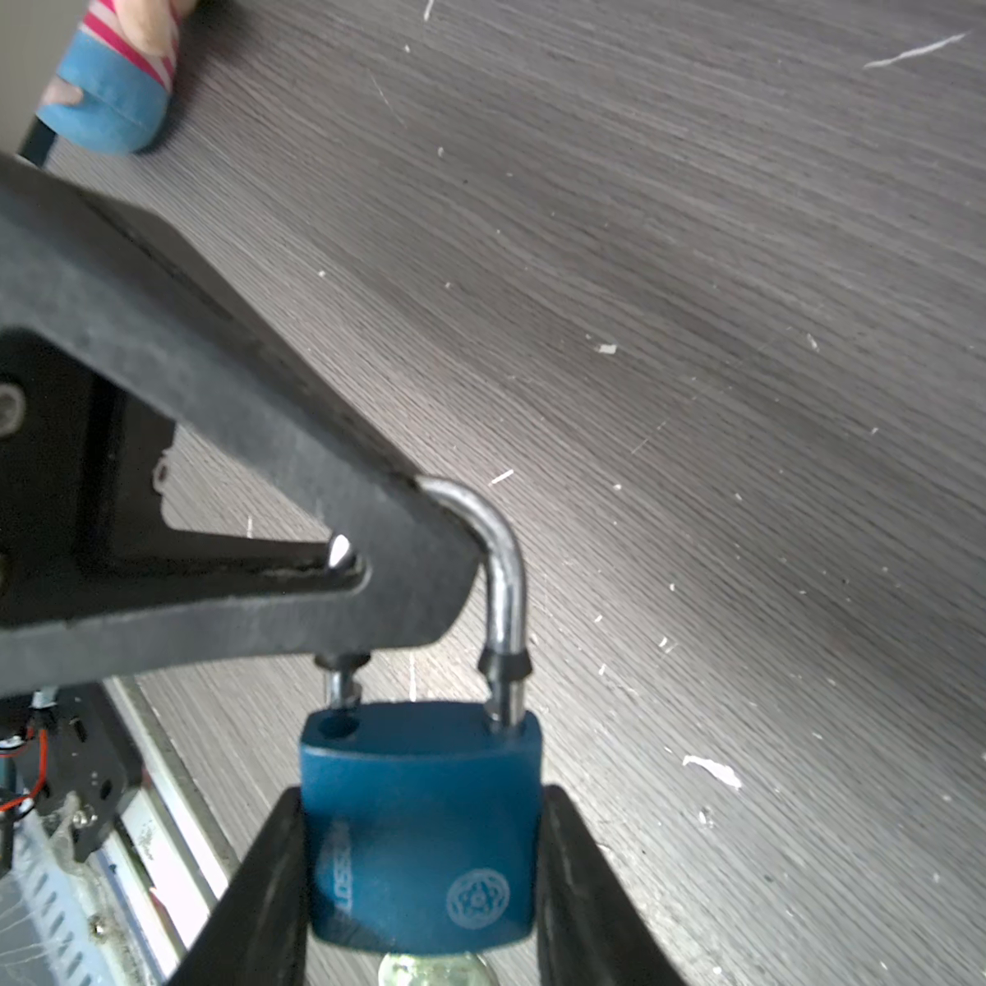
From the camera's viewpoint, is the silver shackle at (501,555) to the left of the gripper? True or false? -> false
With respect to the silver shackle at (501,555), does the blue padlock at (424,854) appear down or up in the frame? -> down
